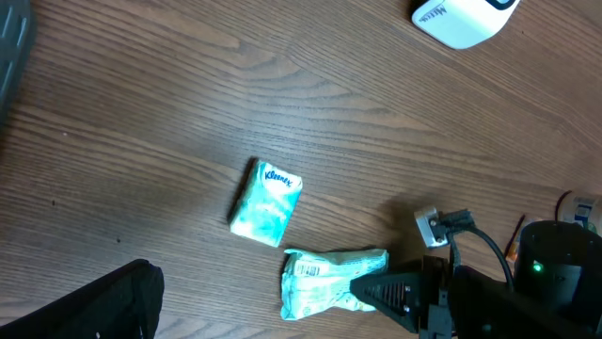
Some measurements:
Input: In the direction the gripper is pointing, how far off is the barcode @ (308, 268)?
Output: 17 centimeters
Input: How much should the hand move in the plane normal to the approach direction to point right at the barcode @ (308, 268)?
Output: Right by 1 centimeter, down by 17 centimeters
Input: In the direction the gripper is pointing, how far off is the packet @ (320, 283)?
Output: 17 centimeters
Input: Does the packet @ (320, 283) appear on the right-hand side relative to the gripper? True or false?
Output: True
